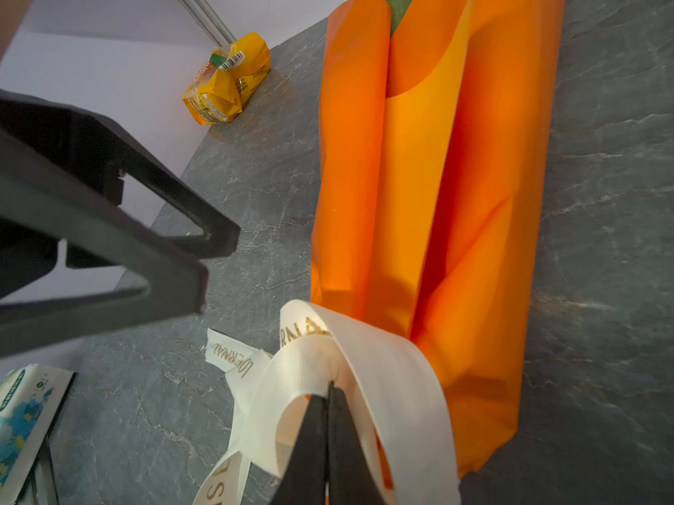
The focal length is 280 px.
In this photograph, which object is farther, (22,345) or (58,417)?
(58,417)

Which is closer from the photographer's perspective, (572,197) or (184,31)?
(572,197)

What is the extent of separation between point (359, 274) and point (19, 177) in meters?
0.109

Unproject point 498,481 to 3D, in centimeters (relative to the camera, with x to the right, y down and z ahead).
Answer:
(6.8, 9.0, 12.6)

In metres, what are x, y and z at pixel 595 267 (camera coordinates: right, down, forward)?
(0.121, 0.006, 0.138)

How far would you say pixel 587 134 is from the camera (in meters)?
0.165

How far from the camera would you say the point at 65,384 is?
1.300 feet

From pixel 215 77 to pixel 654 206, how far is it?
0.522m

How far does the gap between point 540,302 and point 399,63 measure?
0.154 m

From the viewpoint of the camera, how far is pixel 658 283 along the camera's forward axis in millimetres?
125

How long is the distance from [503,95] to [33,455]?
1.945 feet

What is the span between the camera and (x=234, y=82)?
1.565ft

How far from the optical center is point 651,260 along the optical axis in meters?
0.129

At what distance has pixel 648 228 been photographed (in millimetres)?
134

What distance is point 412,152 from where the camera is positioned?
13.7cm

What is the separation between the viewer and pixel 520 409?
0.131 meters

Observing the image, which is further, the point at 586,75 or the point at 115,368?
the point at 115,368

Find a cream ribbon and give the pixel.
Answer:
(376, 349)
